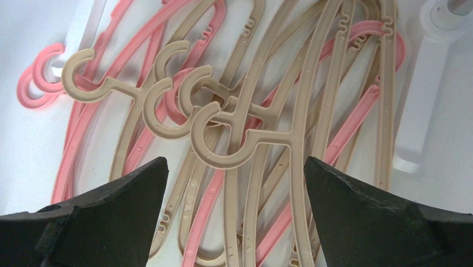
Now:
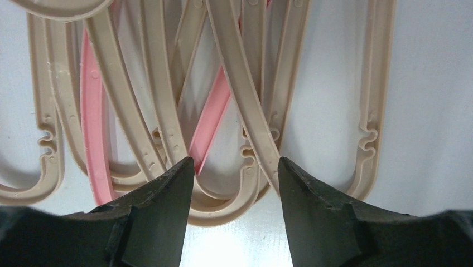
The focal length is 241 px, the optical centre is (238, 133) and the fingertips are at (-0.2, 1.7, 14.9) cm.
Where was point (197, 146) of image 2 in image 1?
[261, 249]
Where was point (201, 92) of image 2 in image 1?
[270, 215]
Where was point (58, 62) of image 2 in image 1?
[193, 179]
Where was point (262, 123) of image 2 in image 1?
[307, 245]
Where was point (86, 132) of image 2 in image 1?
[194, 224]
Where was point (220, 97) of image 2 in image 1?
[282, 221]
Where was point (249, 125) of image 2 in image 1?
[299, 245]
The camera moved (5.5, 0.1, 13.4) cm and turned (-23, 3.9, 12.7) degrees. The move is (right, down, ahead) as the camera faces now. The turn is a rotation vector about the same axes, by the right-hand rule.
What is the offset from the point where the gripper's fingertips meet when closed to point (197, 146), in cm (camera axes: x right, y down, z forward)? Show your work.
Same point in image 1: (261, 249)
Lens distortion: small
Without the rotation = (261, 249) rotated by (23, -3.9, -12.7) degrees = (255, 140)
Disparity in x = 255 - 197 = 58 px
Pixels from centre = 255 - 238 = 17 px
Depth = (focal length · move right - pixels from centre · move ahead) / disparity = (241 · 5.5 - 17 · 13.4) / 58 = (1325.5 - 227.8) / 58 = 1097.7 / 58 = 18.9 cm
Right of the camera = (x - centre x) · depth / focal length = (197 - 238) · 18.9 / 241 = -3.2 cm
Down from the camera = (y - centre y) · depth / focal length = (146 - 133) · 18.9 / 241 = 1.0 cm
Offset = (right, down, depth) - fingertips = (-3.2, 1.0, 18.9) - (-0.2, 1.7, 14.9) = (-3.0, -0.7, 4.0) cm
Is that point where the fingertips would close? no
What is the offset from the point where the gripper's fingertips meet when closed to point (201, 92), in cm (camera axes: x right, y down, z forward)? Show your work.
Same point in image 1: (270, 215)
Lens distortion: small
Without the rotation = (270, 215) rotated by (23, -3.9, -12.7) degrees = (258, 109)
Disparity in x = 258 - 201 = 57 px
Pixels from centre = 258 - 238 = 20 px
Depth = (focal length · move right - pixels from centre · move ahead) / disparity = (241 · 5.5 - 20 · 13.4) / 57 = (1325.5 - 268) / 57 = 1057.5 / 57 = 18.6 cm
Right of the camera = (x - centre x) · depth / focal length = (201 - 238) · 18.6 / 241 = -2.9 cm
Down from the camera = (y - centre y) · depth / focal length = (92 - 133) · 18.6 / 241 = -3.2 cm
Offset = (right, down, depth) - fingertips = (-2.9, -3.2, 18.6) - (-0.2, 1.7, 14.9) = (-2.7, -4.9, 3.7) cm
Is that point where the fingertips would close? no
